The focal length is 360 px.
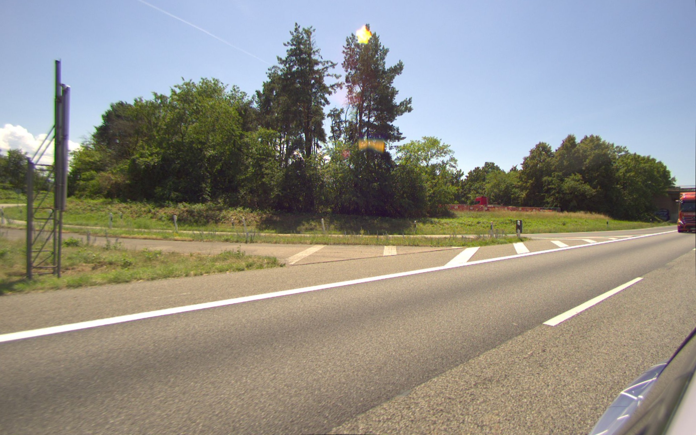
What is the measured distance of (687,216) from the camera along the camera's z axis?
33.5 meters

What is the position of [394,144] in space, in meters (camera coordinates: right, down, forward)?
(5.33, -6.86, 37.41)

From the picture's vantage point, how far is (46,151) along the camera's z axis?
7624 millimetres

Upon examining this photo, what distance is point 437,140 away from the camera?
4276 centimetres

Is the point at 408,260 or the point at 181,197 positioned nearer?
the point at 408,260

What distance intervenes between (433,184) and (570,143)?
5463 centimetres

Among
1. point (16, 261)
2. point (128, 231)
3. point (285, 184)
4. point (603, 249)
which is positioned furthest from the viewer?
point (285, 184)

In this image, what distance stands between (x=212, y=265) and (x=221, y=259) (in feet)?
3.63

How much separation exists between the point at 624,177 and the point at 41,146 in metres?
91.8

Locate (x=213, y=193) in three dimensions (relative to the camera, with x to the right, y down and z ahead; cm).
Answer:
(-1387, -207, 3838)

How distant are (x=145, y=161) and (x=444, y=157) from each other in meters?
32.6

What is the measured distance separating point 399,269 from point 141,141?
161 feet

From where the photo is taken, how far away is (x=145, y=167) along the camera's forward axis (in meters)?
36.5

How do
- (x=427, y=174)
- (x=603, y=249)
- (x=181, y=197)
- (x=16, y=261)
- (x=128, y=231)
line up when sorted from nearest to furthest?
(x=16, y=261) → (x=603, y=249) → (x=128, y=231) → (x=181, y=197) → (x=427, y=174)

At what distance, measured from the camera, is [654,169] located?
71336 millimetres

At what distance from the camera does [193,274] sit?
8.23 metres

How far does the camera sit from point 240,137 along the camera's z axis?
37726 millimetres

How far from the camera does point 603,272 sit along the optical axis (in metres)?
9.18

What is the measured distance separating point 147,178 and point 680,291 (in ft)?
136

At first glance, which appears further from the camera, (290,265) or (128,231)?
(128,231)

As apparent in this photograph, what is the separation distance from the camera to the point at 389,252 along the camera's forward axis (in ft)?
42.2

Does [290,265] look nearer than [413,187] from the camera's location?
Yes

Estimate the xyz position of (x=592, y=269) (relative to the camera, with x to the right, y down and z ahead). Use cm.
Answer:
(663, 143, 958)
